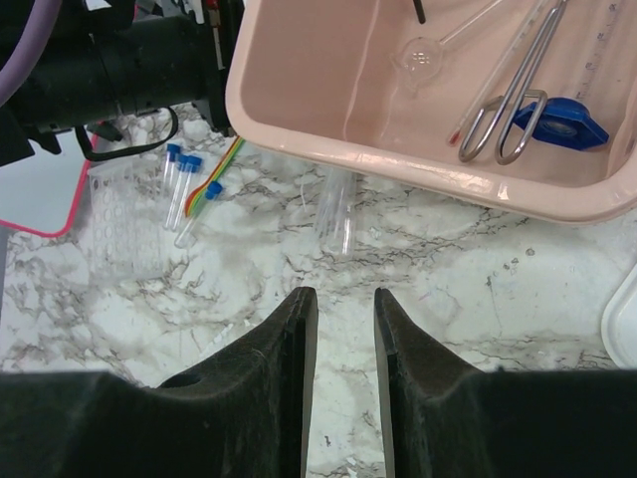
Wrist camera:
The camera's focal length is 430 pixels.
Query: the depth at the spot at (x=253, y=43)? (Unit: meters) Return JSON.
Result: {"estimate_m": 0.242}
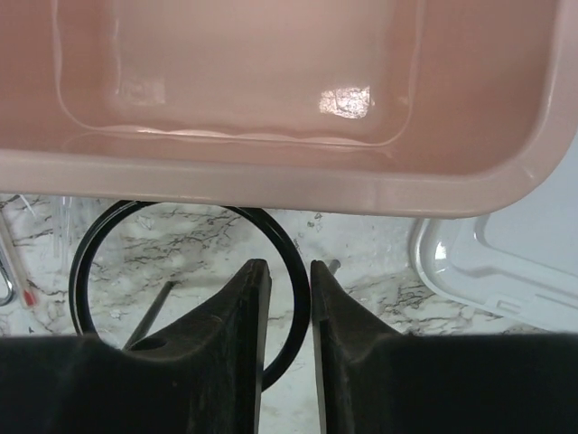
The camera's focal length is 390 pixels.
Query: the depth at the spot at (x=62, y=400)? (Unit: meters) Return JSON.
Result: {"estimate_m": 0.034}
